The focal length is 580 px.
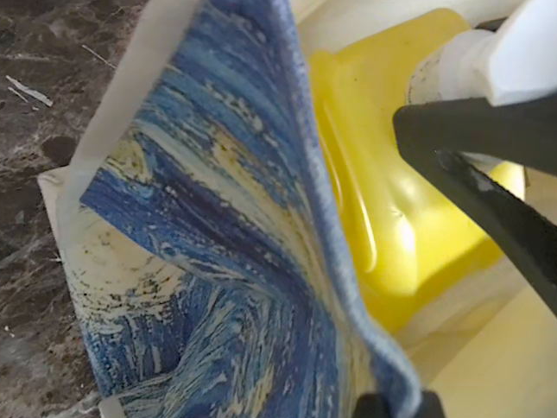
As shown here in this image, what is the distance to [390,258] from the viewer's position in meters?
0.170

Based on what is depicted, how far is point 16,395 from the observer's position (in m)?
0.329

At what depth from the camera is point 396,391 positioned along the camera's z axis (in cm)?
9.0

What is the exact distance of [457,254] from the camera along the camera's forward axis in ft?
0.578

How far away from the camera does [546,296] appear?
132mm
